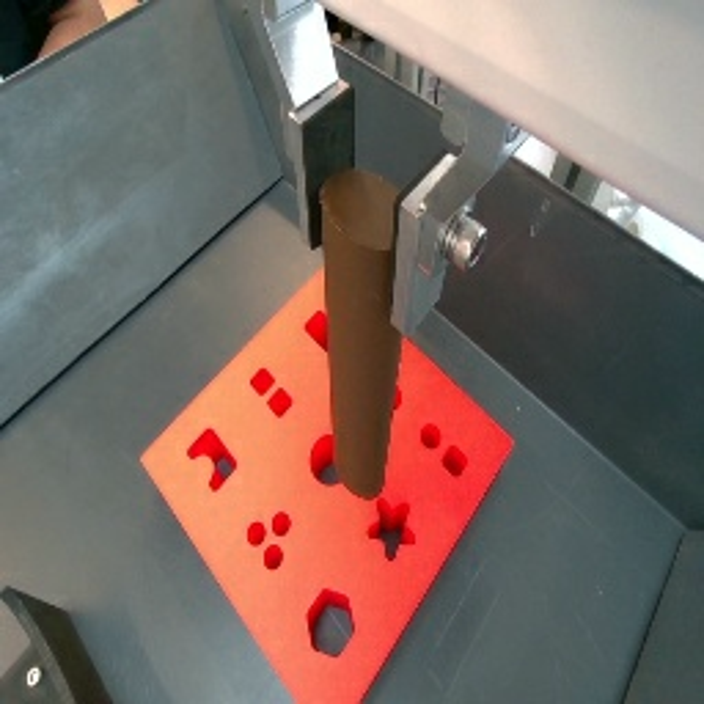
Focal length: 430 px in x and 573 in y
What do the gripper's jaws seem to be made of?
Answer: They seem to be made of metal.
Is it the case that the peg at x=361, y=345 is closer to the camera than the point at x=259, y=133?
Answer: yes
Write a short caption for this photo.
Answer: Gripper holding a brown peg above a red board
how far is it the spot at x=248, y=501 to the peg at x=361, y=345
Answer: 22.6 cm
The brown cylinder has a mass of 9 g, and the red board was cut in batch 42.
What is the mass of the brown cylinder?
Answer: The brown cylinder has a mass of 9 g.
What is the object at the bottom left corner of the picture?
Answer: A dark bracket-like piece with a screw
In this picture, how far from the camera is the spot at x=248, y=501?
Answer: 34.7 cm
